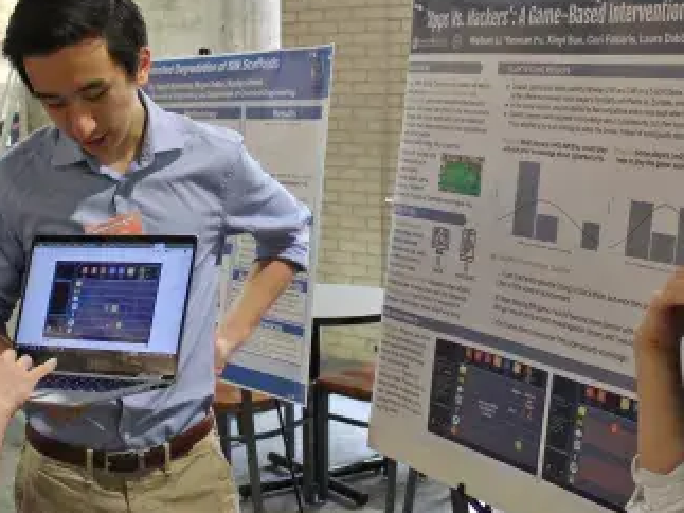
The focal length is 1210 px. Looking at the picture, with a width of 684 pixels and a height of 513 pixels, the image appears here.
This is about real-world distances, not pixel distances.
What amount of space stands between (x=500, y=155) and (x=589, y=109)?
239 mm

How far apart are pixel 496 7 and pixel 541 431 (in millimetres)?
813

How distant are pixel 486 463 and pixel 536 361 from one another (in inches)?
9.7

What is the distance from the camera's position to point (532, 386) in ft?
7.29

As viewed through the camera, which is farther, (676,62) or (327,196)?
(327,196)

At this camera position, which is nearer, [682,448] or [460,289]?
[682,448]

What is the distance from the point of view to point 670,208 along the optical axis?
1.99 metres

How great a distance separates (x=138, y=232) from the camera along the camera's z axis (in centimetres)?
201

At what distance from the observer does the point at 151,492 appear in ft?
6.46

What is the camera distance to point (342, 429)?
19.6 feet

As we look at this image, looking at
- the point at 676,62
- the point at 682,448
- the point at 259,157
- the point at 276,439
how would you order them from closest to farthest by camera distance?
1. the point at 682,448
2. the point at 676,62
3. the point at 259,157
4. the point at 276,439

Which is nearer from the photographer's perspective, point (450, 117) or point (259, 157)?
point (450, 117)

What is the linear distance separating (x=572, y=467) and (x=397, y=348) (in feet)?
1.74

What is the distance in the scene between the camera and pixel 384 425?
260 centimetres

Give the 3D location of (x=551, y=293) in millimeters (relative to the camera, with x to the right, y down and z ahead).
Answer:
(376, 67, 2184)

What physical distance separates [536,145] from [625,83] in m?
0.23

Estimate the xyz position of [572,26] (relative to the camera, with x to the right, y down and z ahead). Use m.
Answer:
(0.41, -0.41, 2.17)

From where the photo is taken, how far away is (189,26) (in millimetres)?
7941

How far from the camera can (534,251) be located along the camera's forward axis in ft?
7.31

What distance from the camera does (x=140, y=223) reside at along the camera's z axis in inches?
79.4

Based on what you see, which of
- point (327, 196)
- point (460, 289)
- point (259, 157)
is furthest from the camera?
point (327, 196)

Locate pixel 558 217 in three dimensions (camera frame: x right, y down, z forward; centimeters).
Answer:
(39, -7, 219)

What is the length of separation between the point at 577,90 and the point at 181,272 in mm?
797
